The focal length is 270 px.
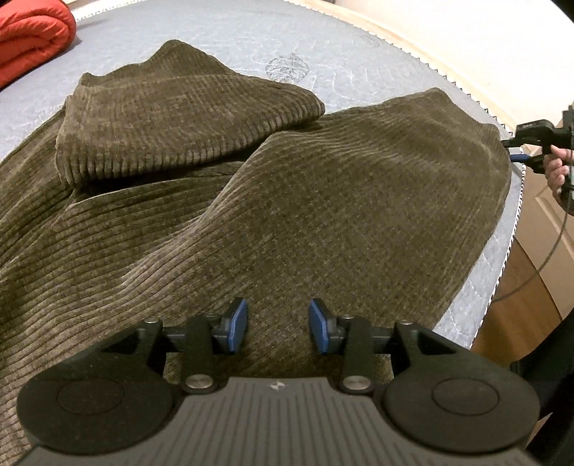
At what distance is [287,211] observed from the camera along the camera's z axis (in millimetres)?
185

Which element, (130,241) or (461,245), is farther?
(461,245)

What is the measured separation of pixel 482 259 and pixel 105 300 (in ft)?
1.172

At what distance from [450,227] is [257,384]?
9.48 inches

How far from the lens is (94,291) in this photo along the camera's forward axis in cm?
14.8

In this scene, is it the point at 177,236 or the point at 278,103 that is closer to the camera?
the point at 177,236

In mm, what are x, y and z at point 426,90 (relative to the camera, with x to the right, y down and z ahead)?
(318, -330, 462)

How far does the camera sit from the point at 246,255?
0.168m

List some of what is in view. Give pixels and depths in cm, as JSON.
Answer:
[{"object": "grey quilted mattress", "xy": [222, 43], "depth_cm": 41.5}]

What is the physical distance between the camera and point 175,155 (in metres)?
0.185

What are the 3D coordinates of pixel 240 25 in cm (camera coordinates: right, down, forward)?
(-10.2, -52.3, 49.6)

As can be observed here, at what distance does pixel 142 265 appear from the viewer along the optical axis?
0.162 meters

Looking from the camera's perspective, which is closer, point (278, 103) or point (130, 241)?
point (130, 241)

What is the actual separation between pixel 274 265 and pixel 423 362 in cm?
11.7

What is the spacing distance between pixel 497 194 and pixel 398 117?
0.184 meters

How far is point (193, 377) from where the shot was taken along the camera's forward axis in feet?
0.202

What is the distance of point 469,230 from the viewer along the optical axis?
0.761 ft

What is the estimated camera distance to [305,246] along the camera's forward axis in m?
0.182
